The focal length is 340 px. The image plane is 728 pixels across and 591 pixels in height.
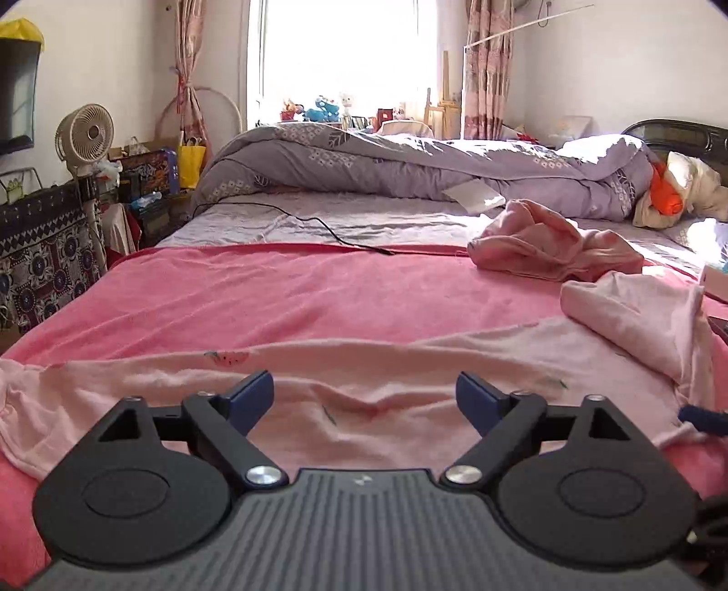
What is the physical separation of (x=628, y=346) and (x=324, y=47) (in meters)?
3.347

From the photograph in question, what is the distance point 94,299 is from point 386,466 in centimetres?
37.9

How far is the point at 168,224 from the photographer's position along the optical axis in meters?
1.829

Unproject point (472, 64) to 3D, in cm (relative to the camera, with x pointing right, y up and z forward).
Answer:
(76.3, 165.5, 195.0)

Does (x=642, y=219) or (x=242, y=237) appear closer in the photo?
(x=242, y=237)

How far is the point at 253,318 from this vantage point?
1.066 ft

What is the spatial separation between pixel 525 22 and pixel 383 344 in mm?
3088

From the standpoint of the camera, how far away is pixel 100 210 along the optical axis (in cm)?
121.8

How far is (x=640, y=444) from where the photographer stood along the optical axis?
53mm

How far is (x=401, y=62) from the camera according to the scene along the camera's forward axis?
2.646 meters

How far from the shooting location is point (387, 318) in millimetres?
336

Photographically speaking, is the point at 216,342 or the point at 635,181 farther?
the point at 635,181

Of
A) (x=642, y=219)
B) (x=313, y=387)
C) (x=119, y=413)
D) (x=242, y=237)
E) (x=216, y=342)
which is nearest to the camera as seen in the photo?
(x=119, y=413)

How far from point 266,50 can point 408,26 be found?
1361 millimetres

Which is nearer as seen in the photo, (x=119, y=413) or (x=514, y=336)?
(x=119, y=413)

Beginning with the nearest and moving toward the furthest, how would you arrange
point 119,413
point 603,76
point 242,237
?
point 119,413, point 242,237, point 603,76

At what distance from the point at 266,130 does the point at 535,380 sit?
1078 millimetres

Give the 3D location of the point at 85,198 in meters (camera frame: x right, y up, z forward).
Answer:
(-1.204, 0.415, 1.044)

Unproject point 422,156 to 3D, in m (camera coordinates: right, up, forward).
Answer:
(0.177, 0.442, 1.011)

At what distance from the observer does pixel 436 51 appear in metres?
2.076

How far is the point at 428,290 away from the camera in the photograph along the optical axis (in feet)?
1.342

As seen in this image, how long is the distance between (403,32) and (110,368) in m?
3.468

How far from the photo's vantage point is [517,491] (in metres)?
0.052
